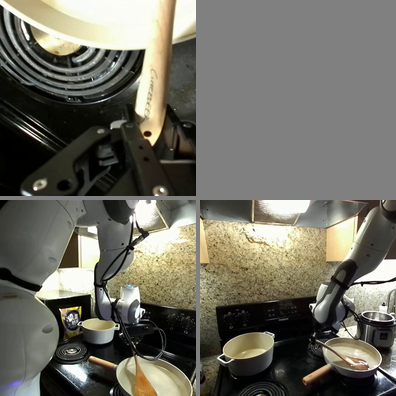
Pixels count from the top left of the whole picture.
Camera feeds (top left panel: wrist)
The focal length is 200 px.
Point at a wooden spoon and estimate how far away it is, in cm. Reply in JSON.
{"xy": [156, 81], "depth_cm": 14.3}
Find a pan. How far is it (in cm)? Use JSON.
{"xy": [100, 38], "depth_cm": 16.8}
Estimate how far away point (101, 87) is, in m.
0.256
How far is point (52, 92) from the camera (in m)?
0.289
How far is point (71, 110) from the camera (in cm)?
30.3
